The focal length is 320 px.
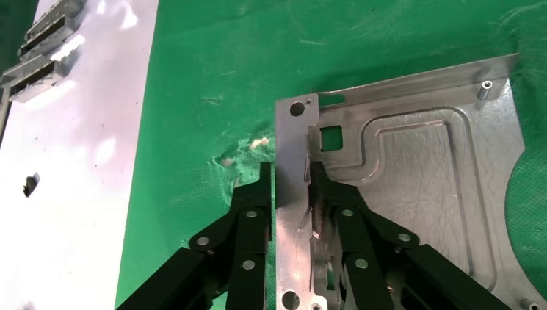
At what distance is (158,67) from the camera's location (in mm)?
263

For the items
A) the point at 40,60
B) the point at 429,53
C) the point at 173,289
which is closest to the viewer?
the point at 173,289

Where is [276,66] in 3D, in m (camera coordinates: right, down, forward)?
(0.002, -0.059, 0.216)

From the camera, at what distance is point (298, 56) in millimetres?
212

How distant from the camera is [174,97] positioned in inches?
9.68

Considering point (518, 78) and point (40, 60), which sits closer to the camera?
point (518, 78)

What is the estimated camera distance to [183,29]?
265 millimetres

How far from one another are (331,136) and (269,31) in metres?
0.093

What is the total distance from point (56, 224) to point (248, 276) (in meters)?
0.485

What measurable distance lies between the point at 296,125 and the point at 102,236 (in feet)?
1.185

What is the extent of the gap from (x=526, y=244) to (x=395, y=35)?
4.97 inches

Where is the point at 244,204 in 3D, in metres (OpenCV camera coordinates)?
(-0.012, 0.020, 0.128)

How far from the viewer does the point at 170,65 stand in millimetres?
258

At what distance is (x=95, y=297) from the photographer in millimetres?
390

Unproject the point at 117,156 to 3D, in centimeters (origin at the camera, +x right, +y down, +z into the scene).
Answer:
(-21.6, 0.2, 43.6)

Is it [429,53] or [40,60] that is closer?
[429,53]

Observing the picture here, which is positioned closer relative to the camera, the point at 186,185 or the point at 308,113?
the point at 308,113

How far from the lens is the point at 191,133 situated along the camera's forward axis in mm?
230

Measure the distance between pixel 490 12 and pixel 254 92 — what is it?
139 millimetres

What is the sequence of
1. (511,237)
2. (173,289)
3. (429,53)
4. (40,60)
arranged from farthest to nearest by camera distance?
(40,60) > (429,53) > (511,237) > (173,289)

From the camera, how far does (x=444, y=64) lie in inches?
6.71

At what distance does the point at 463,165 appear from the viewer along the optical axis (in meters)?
0.158

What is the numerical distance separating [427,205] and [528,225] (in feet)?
0.134
